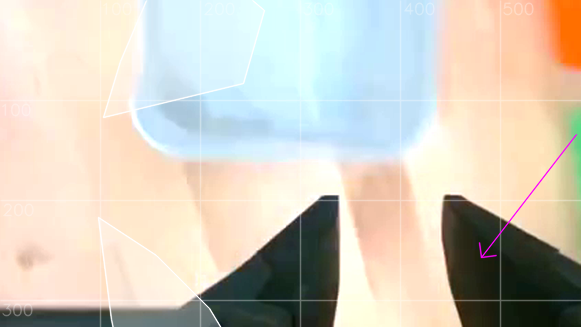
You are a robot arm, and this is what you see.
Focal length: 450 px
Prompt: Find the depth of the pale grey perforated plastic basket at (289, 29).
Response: approximately 10.9 inches

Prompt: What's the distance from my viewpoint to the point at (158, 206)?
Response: approximately 10.6 inches

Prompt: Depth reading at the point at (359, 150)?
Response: approximately 11.7 inches

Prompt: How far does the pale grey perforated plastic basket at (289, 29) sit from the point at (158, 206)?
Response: approximately 5.2 inches

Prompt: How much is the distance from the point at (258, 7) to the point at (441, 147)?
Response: approximately 6.3 inches

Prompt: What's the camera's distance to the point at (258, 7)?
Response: approximately 10.7 inches

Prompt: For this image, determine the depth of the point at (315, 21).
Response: approximately 11.1 inches

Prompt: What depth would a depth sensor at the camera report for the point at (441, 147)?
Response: approximately 12.4 inches

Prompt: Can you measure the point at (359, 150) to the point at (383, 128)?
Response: approximately 0.9 inches

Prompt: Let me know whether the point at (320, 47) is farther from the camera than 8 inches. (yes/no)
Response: yes

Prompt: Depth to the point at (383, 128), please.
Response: approximately 11.9 inches

